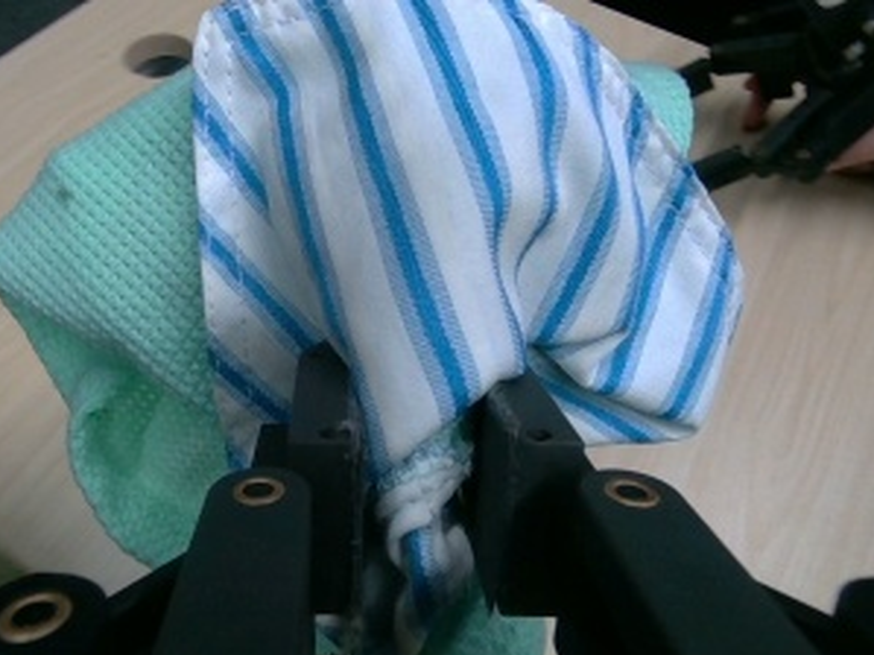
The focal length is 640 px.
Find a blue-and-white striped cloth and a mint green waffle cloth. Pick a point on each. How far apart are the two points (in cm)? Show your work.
Blue-and-white striped cloth: at (460, 220), depth ~ 8.5 cm
Mint green waffle cloth: at (86, 258), depth ~ 9.9 cm
Offset across the image ~ 5.6 cm
Depth offset = 9.9 - 8.5 = 1.4 cm
Total distance = sqrt(offset across the image**2 + depth offset**2) = sqrt(5.6**2 + 1.4**2) = 5.8 cm
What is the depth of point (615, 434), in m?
0.105
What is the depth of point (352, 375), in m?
0.092
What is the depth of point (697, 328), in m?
0.104
